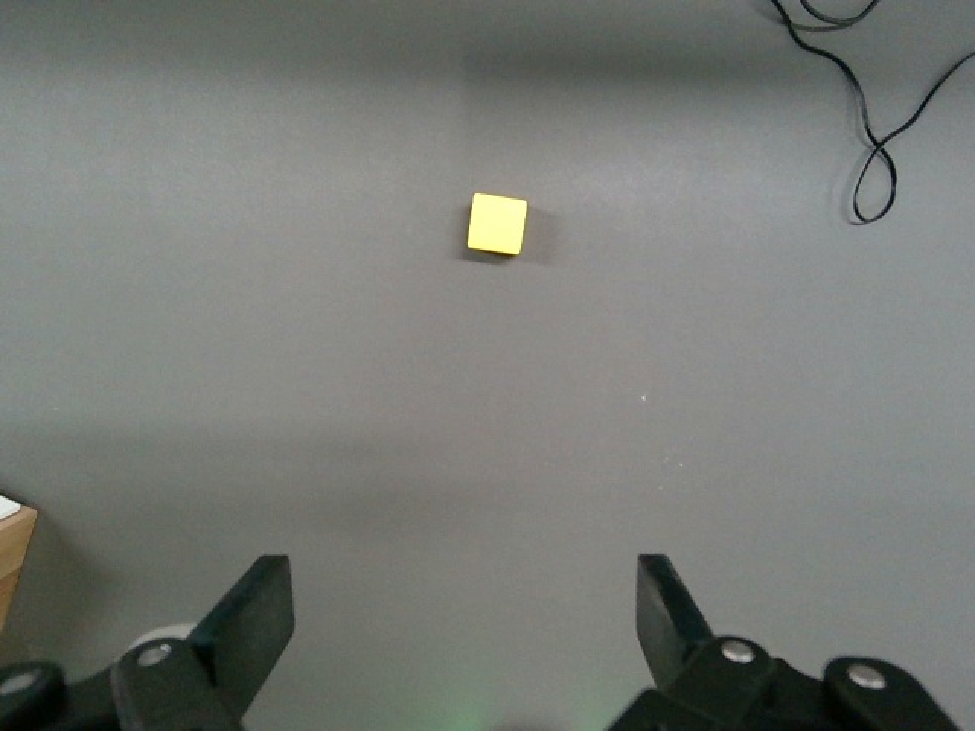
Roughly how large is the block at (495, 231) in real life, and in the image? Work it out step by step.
True size ≈ 5.0 cm
Edges: (493, 251), (501, 197)
Apparent size = √((501 - 493)² + (251 - 197)²) = 55 px
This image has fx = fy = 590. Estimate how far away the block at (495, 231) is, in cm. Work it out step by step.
Distance from the camera = focal length × true size / apparent size = 590 × 5.0 / 55 = 53.6 cm
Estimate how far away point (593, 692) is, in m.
0.687
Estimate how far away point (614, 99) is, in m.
0.571
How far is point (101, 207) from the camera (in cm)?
61.0
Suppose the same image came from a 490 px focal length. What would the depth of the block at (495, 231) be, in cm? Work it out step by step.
Distance from the camera = focal length × true size / apparent size = 490 × 5.0 / 55 = 44.5 cm
